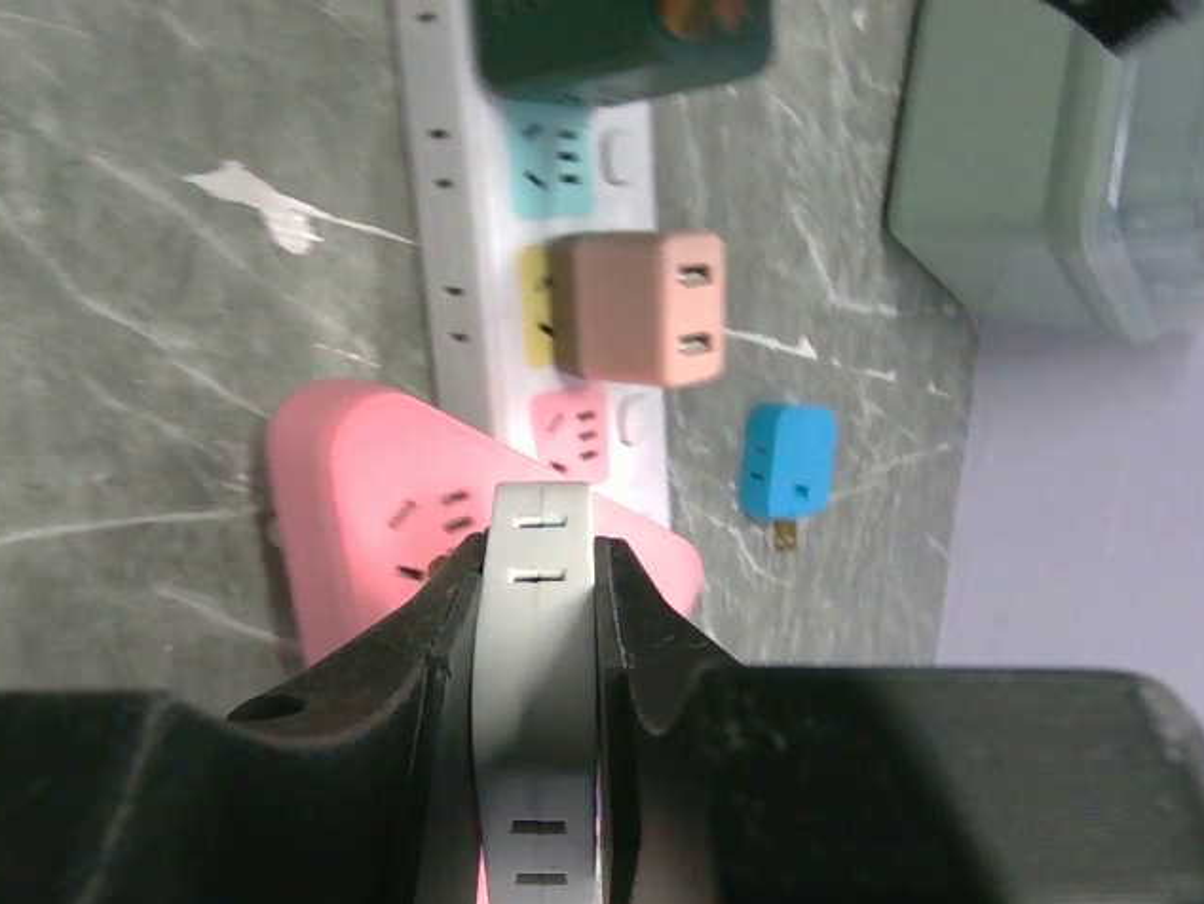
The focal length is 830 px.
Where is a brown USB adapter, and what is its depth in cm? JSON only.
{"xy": [637, 280], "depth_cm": 21.3}
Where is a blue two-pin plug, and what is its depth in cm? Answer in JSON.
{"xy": [789, 454], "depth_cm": 39.3}
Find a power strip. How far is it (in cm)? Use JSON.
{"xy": [487, 156], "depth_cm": 21.9}
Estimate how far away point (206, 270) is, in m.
0.196
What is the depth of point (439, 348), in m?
0.241
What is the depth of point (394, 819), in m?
0.072
